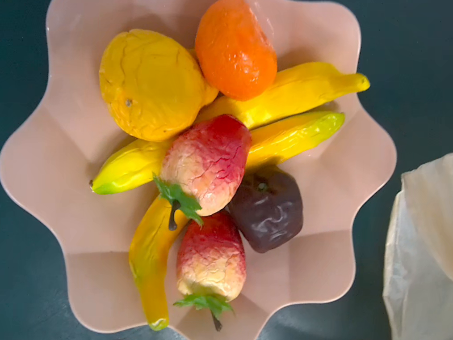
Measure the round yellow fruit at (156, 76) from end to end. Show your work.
Real span ≈ 5.9 cm
Edges: (114, 120), (184, 47)
Apparent span = √((184 − 114)² + (120 − 47)²) = 101 px
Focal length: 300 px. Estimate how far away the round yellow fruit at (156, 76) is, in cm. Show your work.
Depth = focal length × real span ÷ apparent span = 300 × 5.9 ÷ 101 = 17.5 cm
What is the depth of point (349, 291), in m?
0.30
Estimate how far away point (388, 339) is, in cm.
32.0
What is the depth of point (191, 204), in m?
0.18
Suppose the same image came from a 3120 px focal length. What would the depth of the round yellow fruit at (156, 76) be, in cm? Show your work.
Depth = focal length × real span ÷ apparent span = 3120 × 5.9 ÷ 101 = 182.3 cm
